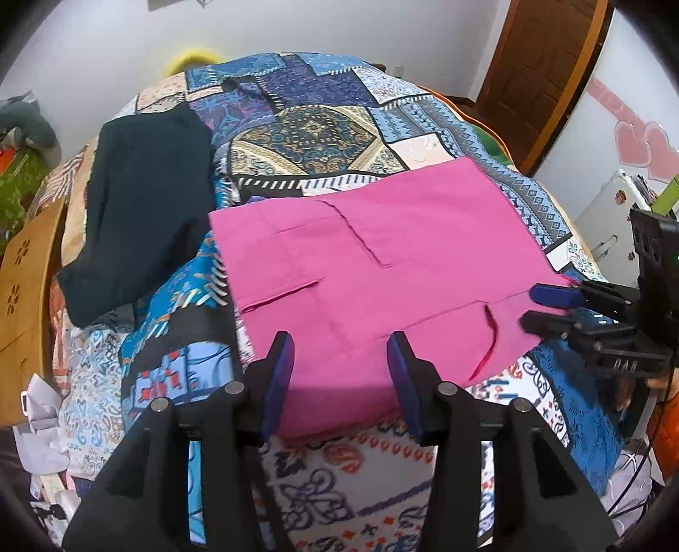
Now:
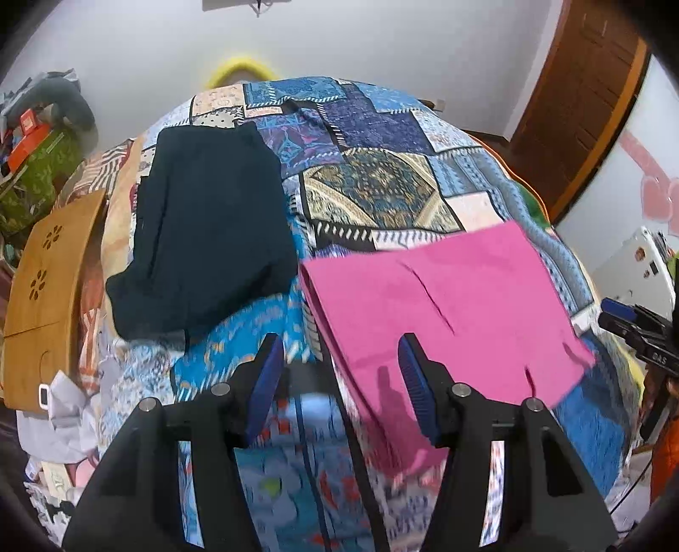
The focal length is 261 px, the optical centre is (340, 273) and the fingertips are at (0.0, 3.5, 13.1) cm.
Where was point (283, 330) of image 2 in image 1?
[186, 280]
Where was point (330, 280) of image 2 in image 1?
[237, 224]
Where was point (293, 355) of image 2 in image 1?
[189, 301]
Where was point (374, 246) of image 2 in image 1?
[301, 194]
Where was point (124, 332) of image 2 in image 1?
[77, 320]
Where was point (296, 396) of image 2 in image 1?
[185, 345]
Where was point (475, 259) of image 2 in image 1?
[420, 195]
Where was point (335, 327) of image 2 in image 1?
[233, 266]
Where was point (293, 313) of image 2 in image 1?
[200, 263]
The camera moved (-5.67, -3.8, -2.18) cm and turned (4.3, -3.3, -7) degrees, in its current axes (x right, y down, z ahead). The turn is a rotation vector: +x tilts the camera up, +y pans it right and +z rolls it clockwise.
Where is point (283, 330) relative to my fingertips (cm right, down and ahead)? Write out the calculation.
In image 1: (186, 280)
Lens distortion: too large to triangulate
Depth ≈ 18.9 cm
Right of the camera ≈ -4.3 cm
Down from the camera ≈ 4.2 cm
From the fingertips = (right, down, depth) - fingertips = (-4.3, 4.2, 18.9) - (0.0, 3.5, 13.1) = (-4.3, 0.7, 5.8) cm
Between the fingers? no
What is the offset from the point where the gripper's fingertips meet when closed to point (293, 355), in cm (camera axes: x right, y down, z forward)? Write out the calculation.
In image 1: (189, 301)
Lens distortion: too large to triangulate
Depth ≈ 16.9 cm
Right of the camera ≈ -3.2 cm
Down from the camera ≈ 5.6 cm
From the fingertips = (right, down, depth) - fingertips = (-3.2, 5.6, 16.9) - (0.0, 3.5, 13.1) = (-3.2, 2.1, 3.8) cm
Between the fingers? no
